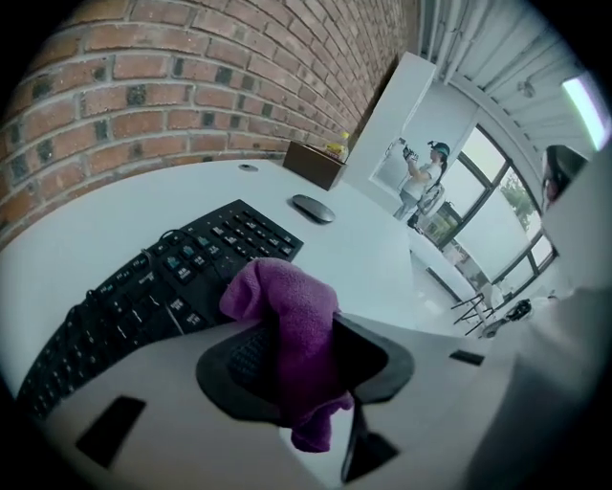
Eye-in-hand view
Guess how far the spot at pixel (385, 135) is from the lens. (Unit: millimeters) Just the number.

892

Looking from the camera, how much further away is the spot at pixel (277, 298) than the spot at pixel (387, 334) (millimeters)? Just the number.

31

Range to the spot at pixel (380, 300) (millimeters)? Just the number.

215

Which one is closer up, the spot at pixel (394, 283) or the spot at pixel (422, 288)?

spot at pixel (394, 283)

Distance of the spot at pixel (223, 160) from the lens (millimeters)? Just the number.

379

Could you tell me how far apart the spot at pixel (422, 288) and the spot at pixel (277, 298) really are (millimeters)? Just the number.

2652

How far is the spot at pixel (380, 300) to the spot at pixel (394, 283) (millimeters)? Just the number.

75

